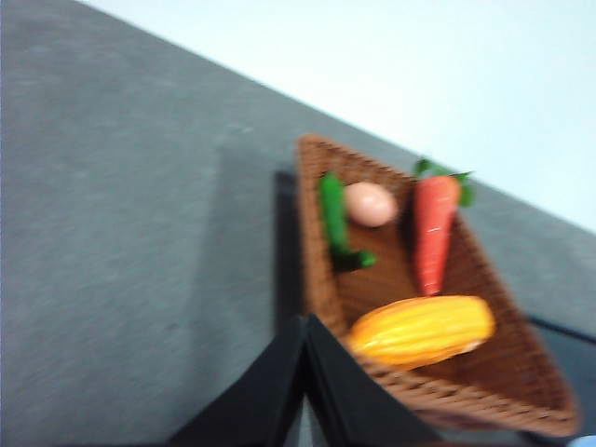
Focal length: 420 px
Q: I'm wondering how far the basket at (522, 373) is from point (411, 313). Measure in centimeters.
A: Roughly 9.9 cm.
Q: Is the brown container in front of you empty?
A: No, there are several items inside the brown container.
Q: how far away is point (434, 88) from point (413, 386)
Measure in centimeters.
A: Roughly 62.6 cm.
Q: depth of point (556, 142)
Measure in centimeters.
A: Roughly 81.0 cm.
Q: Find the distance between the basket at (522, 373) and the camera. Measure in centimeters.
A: Roughly 31.0 cm.
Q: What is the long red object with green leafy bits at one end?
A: It looks like a carrot or a similar root vegetable, possibly a toy.
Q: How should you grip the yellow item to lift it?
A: Grip gently across its narrow middle.
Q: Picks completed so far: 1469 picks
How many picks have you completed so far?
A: I have completed 1469 picks so far.
